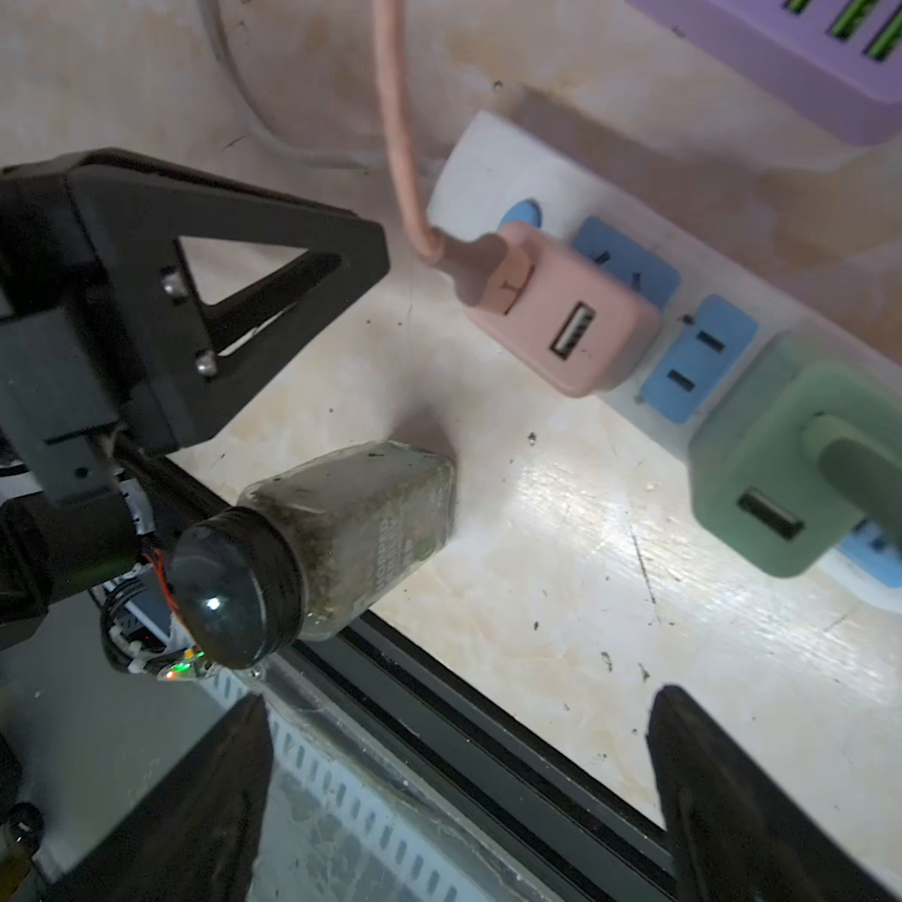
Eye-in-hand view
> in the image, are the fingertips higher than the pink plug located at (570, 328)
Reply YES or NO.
NO.
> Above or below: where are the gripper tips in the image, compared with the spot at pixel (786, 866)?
The gripper tips appear above the spot at pixel (786, 866) in the image.
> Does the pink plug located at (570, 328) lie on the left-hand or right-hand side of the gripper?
Right for the pink plug located at (570, 328).
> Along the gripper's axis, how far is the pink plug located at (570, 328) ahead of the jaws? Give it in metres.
Something like 0.052 metres.
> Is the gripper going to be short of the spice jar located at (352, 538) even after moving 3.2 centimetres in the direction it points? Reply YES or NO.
YES.
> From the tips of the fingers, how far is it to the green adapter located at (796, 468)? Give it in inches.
Close to 3.2 inches.
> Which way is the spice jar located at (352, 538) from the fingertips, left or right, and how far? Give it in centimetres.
Close to 3.3 centimetres left.
